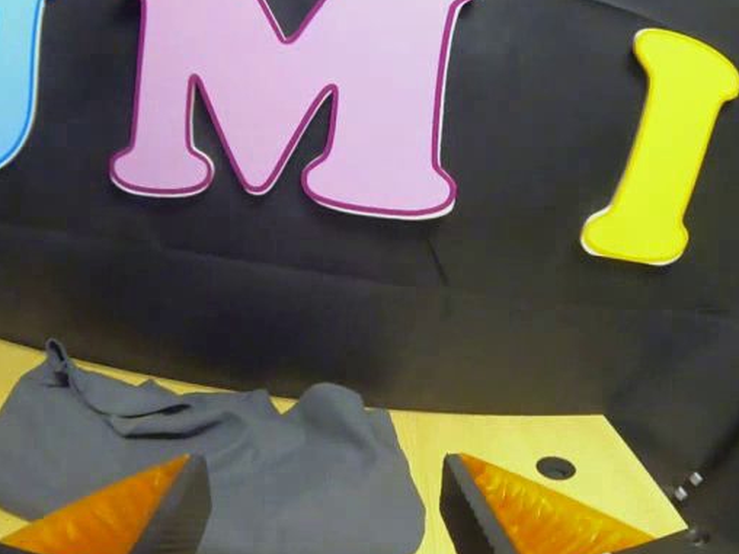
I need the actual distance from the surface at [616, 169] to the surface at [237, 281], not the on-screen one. 47.8 centimetres
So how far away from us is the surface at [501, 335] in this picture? 58.5 centimetres
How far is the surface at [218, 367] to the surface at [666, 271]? 63.9 centimetres
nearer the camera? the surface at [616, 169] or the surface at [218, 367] the surface at [616, 169]
